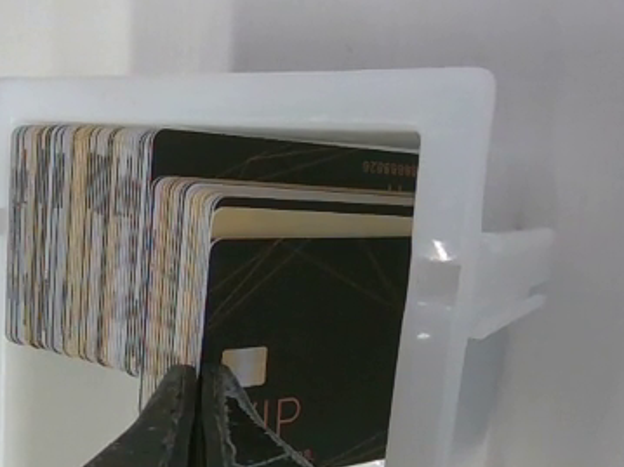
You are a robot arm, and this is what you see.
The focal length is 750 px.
(1) What's the depth of the point at (378,351) in this frame? In centimetres, please.
Solution: 17.4
(2) What's the depth of the point at (261,466) in this frame? In centimetres, please.
Solution: 9.0
(3) What's the depth of the point at (546,309) in this frame? In centimetres, please.
Solution: 19.7
(4) What's the depth of the point at (132,28) in this frame? In centimetres, please.
Solution: 25.5
(5) What's the depth of the point at (621,249) in this frame? In centimetres, please.
Solution: 18.9
